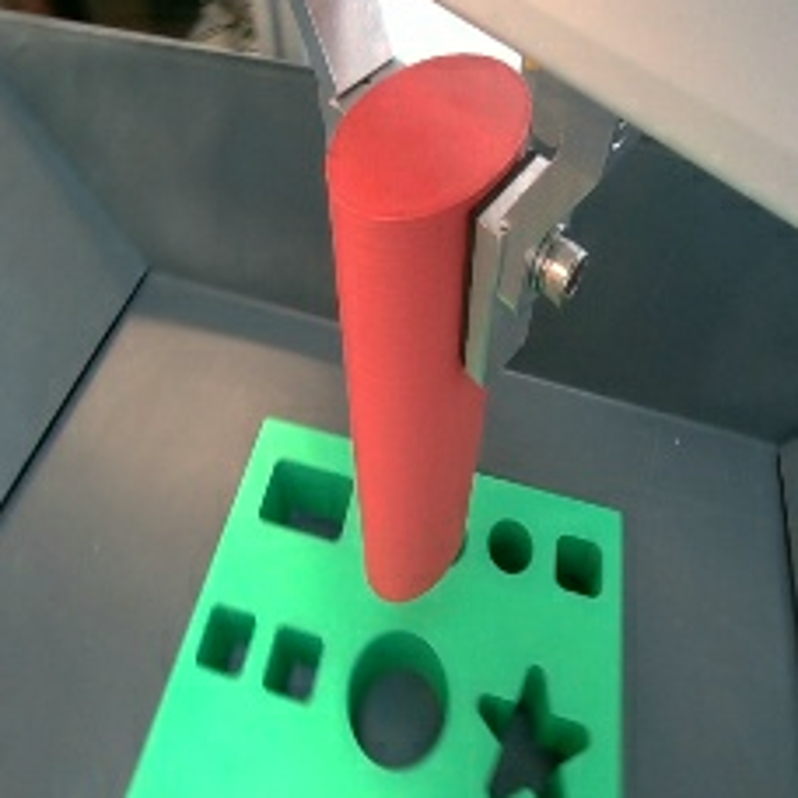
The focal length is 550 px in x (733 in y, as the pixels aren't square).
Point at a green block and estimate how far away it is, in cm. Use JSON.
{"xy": [302, 708], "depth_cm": 27.6}
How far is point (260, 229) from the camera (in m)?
0.439
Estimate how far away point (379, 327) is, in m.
0.123
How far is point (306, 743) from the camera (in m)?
0.268
